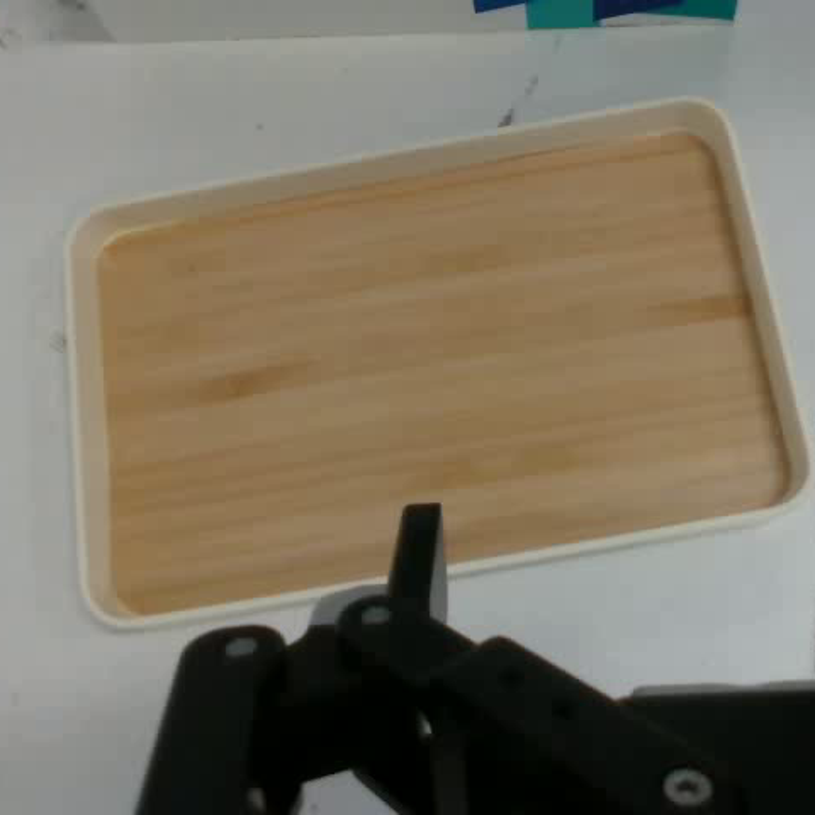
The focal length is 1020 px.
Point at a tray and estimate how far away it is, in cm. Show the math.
Location: (428, 365)
Opposite edges: (77, 430), (768, 297)
Apparent span = √((768 - 77)² + (430 - 297)²) = 704 px
Physical span ≈ 29.8 cm
Distance = focal length × physical span / apparent span = 1020 × 29.8 / 704 = 43.2 cm
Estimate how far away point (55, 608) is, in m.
0.429
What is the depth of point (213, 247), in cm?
46.6
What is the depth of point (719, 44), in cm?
48.1
